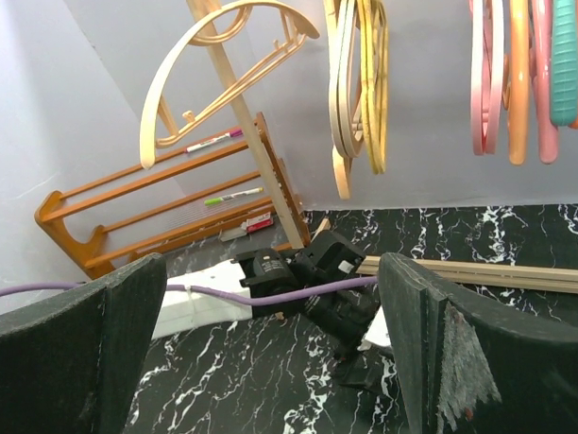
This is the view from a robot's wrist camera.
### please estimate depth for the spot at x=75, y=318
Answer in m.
approximately 0.084m

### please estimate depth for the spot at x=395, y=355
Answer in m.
approximately 0.131m

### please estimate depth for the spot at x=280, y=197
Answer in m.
approximately 0.697m

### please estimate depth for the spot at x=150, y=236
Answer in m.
approximately 0.833m

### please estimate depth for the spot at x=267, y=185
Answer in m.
approximately 0.684m

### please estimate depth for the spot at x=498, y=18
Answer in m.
approximately 0.258m

